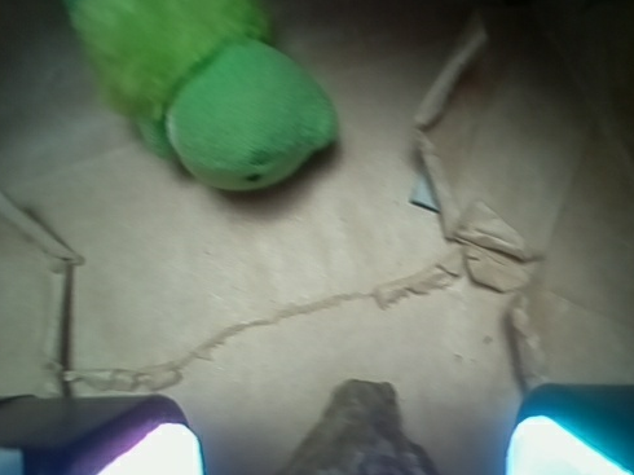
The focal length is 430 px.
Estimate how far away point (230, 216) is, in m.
0.11
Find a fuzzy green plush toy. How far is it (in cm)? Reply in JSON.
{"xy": [172, 30], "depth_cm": 8.5}
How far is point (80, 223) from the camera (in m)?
0.11
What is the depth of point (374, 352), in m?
0.11
